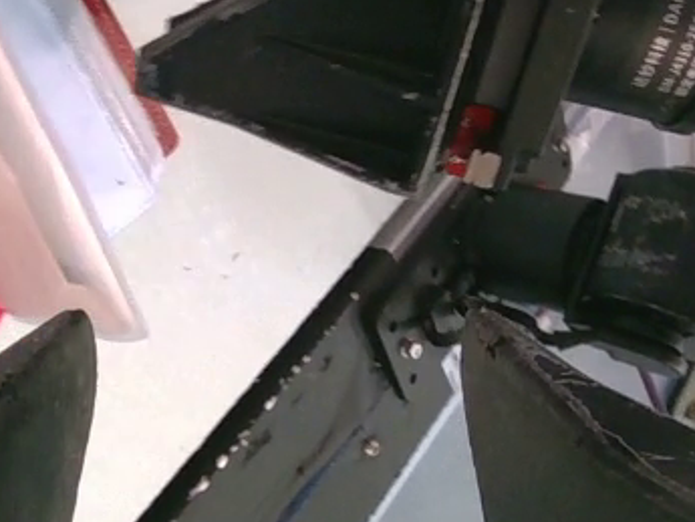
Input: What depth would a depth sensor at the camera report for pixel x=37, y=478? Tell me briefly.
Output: I'd estimate 11.1 centimeters.
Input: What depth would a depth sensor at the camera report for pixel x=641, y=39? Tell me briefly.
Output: I'd estimate 19.8 centimeters.
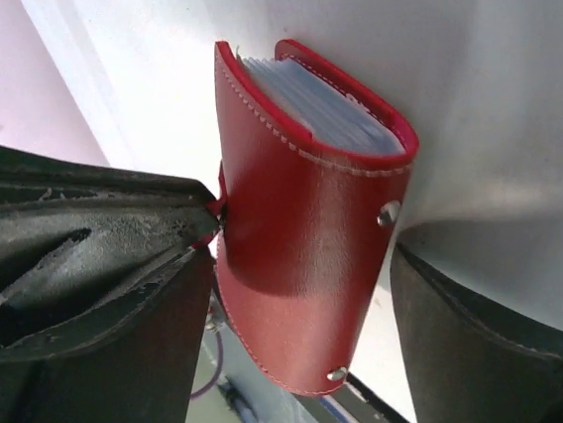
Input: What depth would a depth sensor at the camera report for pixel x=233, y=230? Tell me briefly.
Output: I'd estimate 13.2 centimeters.
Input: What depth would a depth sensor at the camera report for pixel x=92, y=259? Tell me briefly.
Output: I'd estimate 12.7 centimeters.
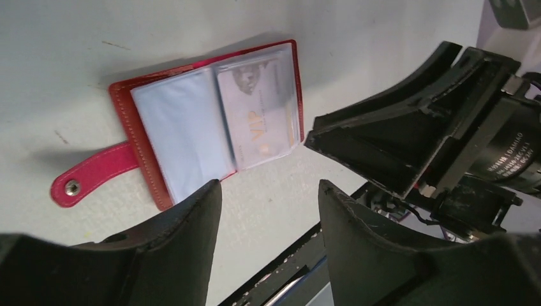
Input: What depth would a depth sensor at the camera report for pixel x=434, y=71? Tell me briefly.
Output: I'd estimate 20.1 centimeters.
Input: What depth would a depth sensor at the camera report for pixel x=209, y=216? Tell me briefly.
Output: I'd estimate 11.9 centimeters.
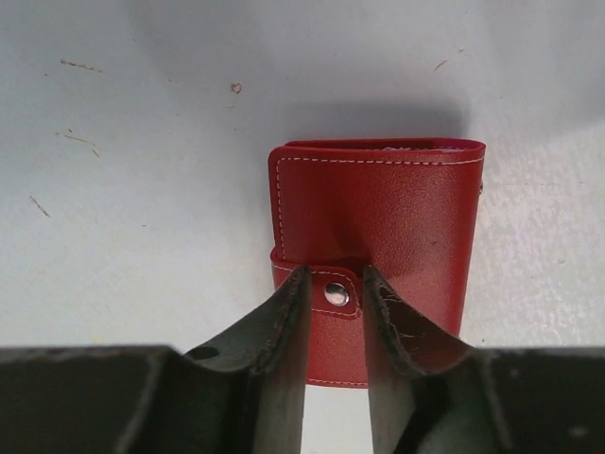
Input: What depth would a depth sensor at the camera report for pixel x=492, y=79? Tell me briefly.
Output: I'd estimate 13.8 centimeters.
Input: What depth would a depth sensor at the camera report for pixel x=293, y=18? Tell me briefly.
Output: I'd estimate 13.9 centimeters.
